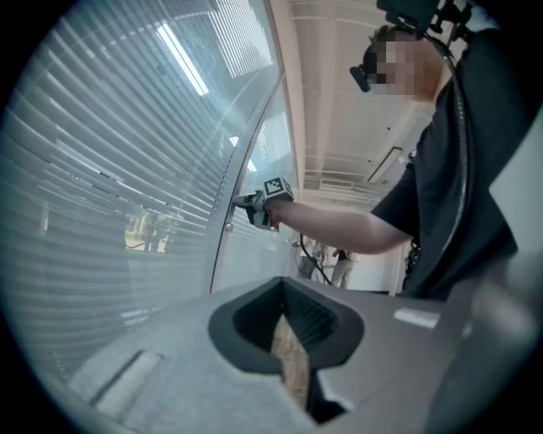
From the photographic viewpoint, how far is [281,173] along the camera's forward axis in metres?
1.157

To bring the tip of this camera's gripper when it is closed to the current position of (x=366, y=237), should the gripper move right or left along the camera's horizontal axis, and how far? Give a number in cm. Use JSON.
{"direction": "right", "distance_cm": 21.1}

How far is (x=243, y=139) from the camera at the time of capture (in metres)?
0.476

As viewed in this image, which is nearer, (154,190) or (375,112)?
(154,190)

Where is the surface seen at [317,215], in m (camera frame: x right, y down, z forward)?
(0.110, 0.002, 0.309)

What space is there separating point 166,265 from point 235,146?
44.7 cm

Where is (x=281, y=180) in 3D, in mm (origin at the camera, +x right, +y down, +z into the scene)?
(22, -101, 366)

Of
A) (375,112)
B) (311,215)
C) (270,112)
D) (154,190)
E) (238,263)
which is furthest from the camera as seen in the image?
(375,112)

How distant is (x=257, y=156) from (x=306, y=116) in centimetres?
249.6

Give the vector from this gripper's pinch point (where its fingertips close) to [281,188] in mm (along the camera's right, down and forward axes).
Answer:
(13, -126, 242)

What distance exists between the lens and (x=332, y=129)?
2.320 metres

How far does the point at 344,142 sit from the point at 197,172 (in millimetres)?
3305

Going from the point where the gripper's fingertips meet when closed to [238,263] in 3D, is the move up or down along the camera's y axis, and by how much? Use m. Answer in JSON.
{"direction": "down", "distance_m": 0.169}

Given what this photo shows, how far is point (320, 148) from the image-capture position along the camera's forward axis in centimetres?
289.7

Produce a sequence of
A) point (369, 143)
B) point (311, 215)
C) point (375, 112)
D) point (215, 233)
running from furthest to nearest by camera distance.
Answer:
point (369, 143) → point (375, 112) → point (215, 233) → point (311, 215)

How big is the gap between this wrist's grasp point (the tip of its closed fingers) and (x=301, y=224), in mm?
223

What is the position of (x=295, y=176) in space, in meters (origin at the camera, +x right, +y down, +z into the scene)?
(0.373, -0.647, 2.110)

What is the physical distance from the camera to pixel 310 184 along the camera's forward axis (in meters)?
4.151

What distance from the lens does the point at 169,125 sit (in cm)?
19.6

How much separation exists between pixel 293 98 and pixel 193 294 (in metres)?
1.713

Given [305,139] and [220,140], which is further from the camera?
[305,139]

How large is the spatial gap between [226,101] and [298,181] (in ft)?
7.515

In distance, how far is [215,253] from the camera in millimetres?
401

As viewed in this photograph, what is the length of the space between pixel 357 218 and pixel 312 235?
11.9 centimetres

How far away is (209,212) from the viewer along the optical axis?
0.371 meters

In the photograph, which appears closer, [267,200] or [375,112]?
[267,200]

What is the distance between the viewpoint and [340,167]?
3.355 metres
